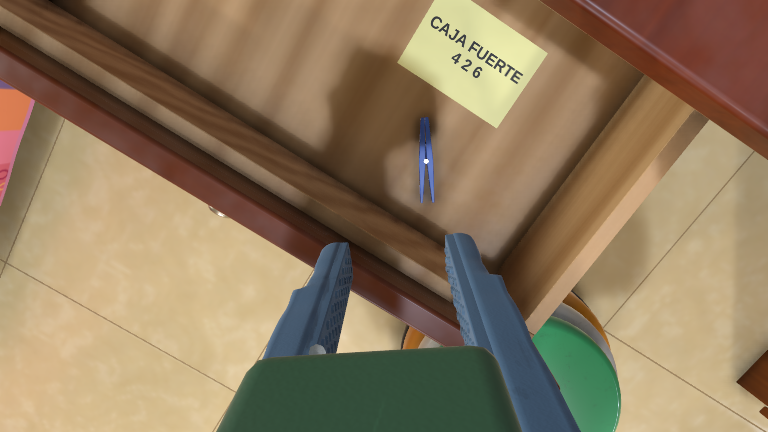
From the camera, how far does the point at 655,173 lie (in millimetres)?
246

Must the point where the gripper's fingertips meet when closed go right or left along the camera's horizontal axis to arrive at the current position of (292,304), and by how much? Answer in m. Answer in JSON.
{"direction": "left", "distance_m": 0.034}

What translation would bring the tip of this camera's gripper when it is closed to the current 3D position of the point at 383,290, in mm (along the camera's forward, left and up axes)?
(74, 6, -29)

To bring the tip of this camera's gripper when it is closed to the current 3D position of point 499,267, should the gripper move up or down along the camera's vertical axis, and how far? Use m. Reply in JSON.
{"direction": "down", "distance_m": 0.030}

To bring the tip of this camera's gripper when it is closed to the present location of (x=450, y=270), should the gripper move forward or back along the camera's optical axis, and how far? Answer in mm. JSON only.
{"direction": "back", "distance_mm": 24}

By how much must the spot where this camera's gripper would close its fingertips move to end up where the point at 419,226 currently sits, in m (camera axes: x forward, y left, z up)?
(0.188, -0.026, 0.008)

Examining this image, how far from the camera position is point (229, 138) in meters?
0.272

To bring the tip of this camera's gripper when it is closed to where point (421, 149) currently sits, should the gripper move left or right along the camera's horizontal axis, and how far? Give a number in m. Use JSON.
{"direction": "right", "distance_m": 0.026}

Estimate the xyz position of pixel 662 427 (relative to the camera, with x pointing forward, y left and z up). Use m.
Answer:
(0.908, -0.644, -0.489)

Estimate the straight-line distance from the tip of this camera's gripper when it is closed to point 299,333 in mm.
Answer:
69

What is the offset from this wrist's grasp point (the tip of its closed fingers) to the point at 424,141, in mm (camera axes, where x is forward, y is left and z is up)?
(161, -28, 79)

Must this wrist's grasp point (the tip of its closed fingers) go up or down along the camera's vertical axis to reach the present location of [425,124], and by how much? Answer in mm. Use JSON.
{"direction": "up", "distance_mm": 93}

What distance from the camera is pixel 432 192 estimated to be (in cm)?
33.8

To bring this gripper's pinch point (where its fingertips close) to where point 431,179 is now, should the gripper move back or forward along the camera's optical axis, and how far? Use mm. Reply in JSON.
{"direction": "forward", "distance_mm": 168}

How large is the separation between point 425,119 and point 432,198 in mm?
67

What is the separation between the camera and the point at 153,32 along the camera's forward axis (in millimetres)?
330

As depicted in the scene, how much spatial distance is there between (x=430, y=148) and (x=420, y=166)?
0.056 ft

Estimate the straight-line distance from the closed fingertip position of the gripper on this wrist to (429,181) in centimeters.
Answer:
17.8

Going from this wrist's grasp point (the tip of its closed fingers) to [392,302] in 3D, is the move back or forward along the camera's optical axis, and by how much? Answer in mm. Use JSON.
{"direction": "forward", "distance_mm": 76}
